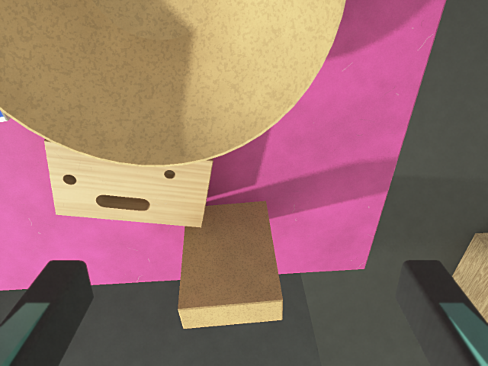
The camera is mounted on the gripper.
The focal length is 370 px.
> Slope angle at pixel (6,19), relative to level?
49°
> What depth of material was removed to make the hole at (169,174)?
0.2 inches
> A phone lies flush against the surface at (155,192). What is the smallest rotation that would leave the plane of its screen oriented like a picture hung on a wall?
90°
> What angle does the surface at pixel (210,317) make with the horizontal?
0°
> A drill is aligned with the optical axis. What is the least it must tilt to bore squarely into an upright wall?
51°
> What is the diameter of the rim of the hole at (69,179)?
0.4 inches
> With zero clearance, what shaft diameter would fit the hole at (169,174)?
0.3 inches
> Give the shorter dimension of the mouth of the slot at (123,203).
0.5 inches
